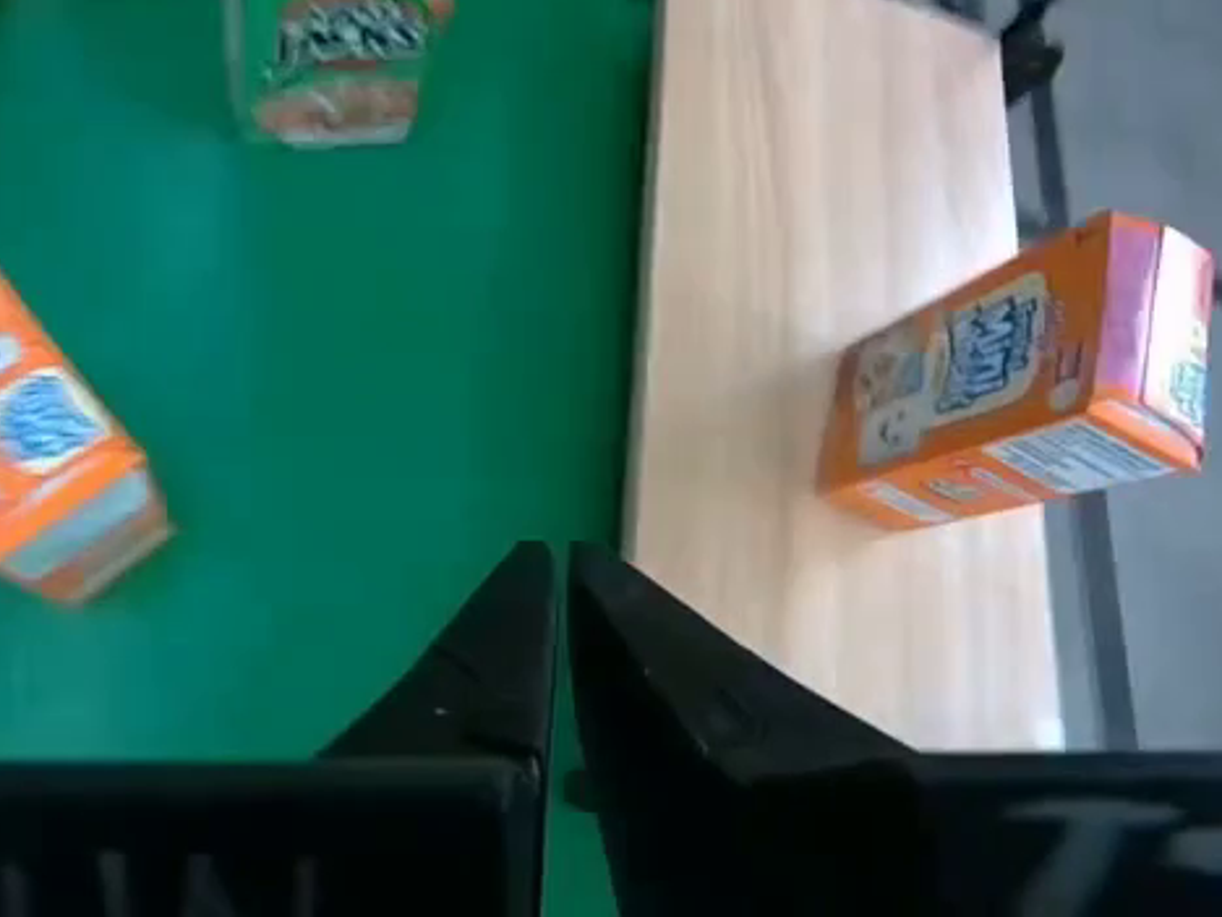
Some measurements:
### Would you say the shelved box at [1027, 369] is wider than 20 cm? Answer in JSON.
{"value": false}

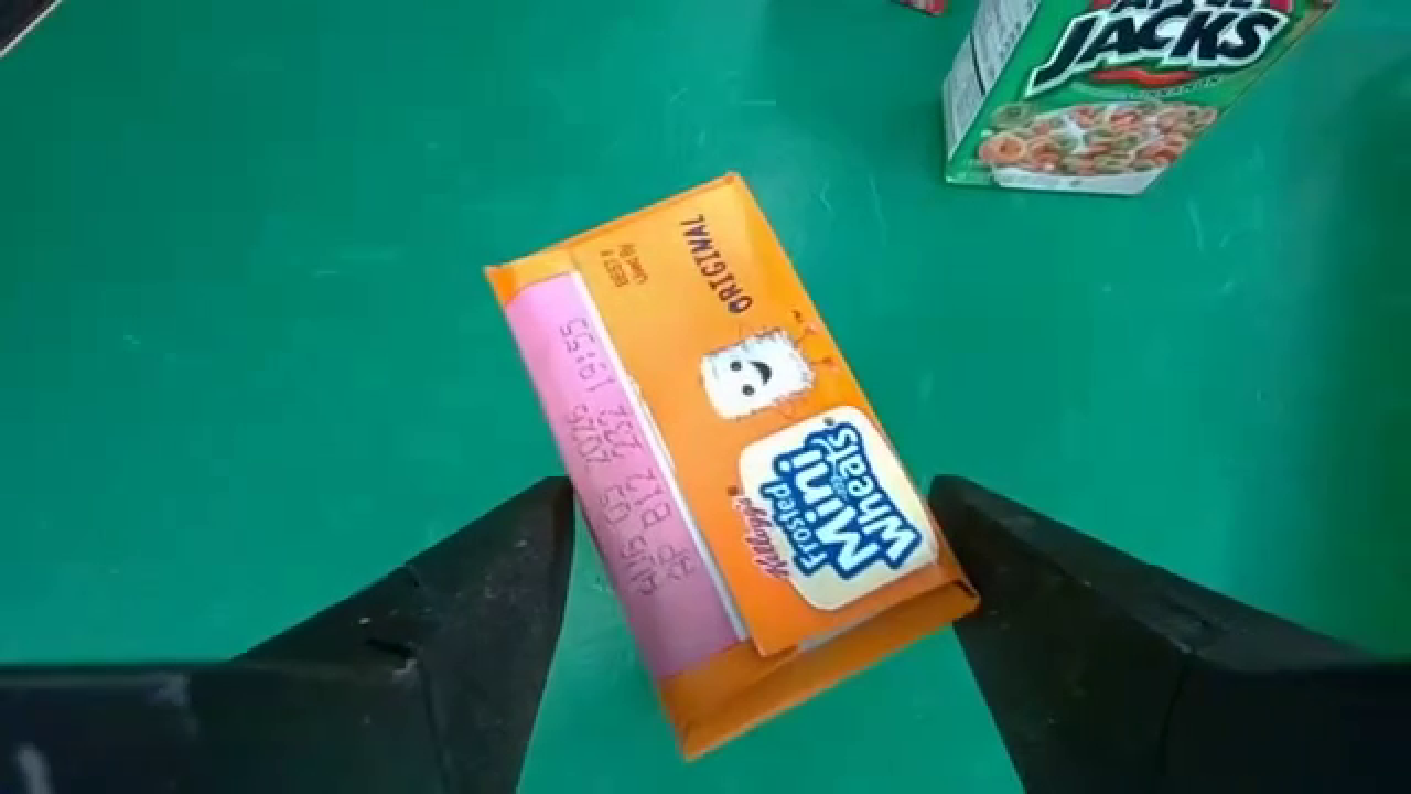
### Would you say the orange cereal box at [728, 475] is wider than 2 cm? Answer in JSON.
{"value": true}

